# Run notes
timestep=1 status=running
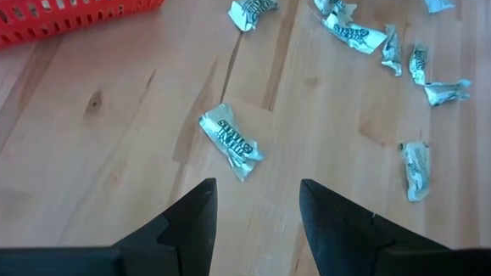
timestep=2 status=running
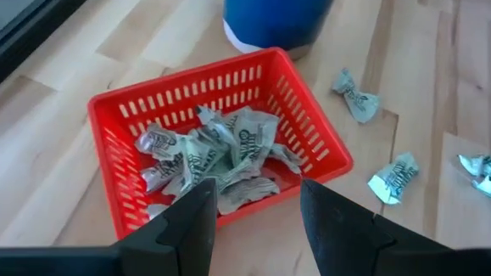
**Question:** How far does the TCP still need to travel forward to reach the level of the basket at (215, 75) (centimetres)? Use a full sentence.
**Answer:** Depth-wise, along the approach, the basket at (215, 75) lies in front of the fingers by 12.2 centimeters.

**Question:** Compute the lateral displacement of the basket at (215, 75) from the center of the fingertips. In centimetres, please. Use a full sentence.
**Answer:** Centering the tool tip on the basket at (215, 75) calls for a sideways translation of 2.6 centimeters to the left.

